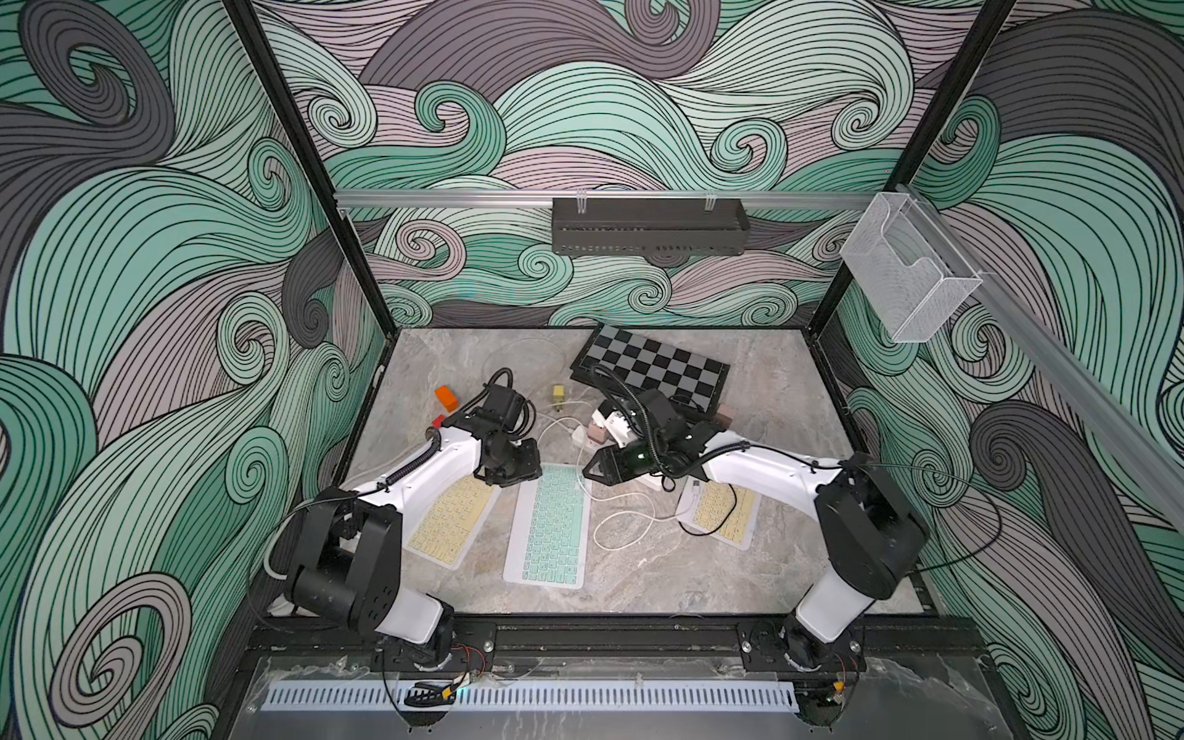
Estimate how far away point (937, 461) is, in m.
0.867
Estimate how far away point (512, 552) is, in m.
0.853
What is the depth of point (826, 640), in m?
0.619
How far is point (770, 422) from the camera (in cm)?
104.9
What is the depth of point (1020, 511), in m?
0.703
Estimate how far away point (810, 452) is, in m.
1.002
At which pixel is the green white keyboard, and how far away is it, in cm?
(548, 546), 85.5 cm
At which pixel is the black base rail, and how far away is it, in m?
(895, 639), 0.777 m
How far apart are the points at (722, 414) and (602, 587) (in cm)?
46.0
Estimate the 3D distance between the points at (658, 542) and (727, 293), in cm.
68.2
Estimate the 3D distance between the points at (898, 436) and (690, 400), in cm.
44.3
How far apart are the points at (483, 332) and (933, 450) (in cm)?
105.5
